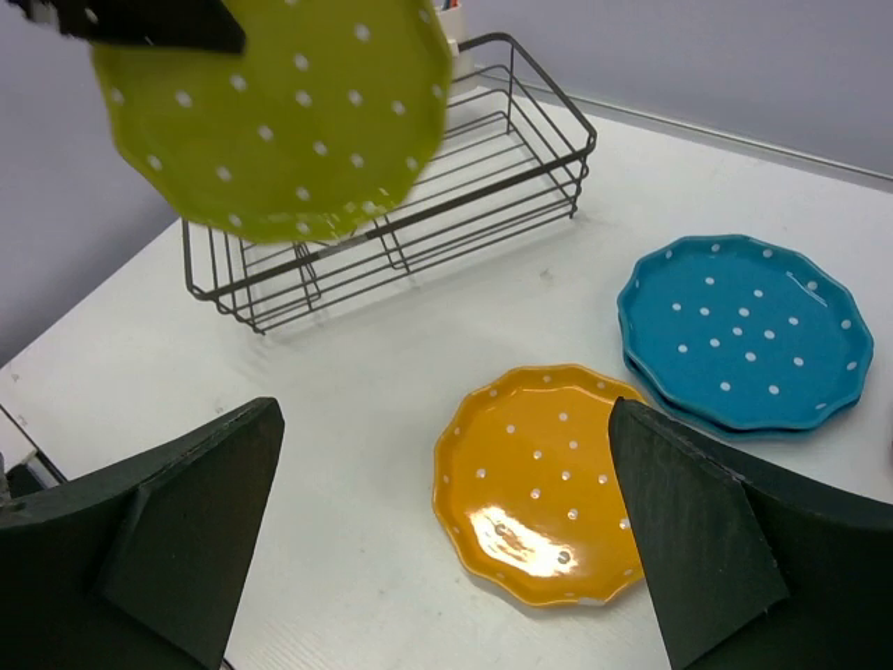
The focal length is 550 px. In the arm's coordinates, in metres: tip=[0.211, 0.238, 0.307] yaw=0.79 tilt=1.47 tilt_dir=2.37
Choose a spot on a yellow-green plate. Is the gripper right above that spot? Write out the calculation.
Yellow-green plate: at (279, 112)
Spot straight below the gripper: (519, 599)
Offset right in the image ≈ -0.103 m
Offset up in the image ≈ 0.219 m
Image right, in the arm's axes = (cos(yaw), sin(yaw)) = (cos(0.79), sin(0.79)) = (0.704, 0.710)
Image up, in the arm's axes = (-sin(yaw), cos(yaw)) = (-0.710, 0.704)
Move = offset right × image right + offset up × image up = -0.103 × (0.704, 0.710) + 0.219 × (-0.710, 0.704) = (-0.228, 0.081) m
New position = tip + move = (0.211, 0.238) + (-0.228, 0.081) = (-0.017, 0.319) m
Length of the move = √((-0.228)² + 0.081²) = 0.242 m
Lined up (within 0.02 m)? 0.242 ≥ 0.02, so no
